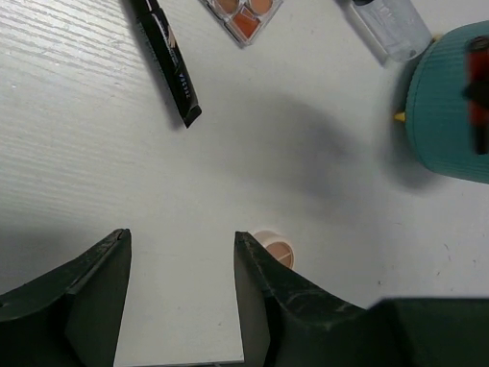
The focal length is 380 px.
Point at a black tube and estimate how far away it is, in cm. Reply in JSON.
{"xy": [151, 18], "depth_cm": 22.6}
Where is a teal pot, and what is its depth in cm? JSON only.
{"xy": [437, 108], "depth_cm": 33.0}
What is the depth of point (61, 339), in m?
0.076
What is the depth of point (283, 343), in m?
0.066
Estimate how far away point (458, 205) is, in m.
0.466
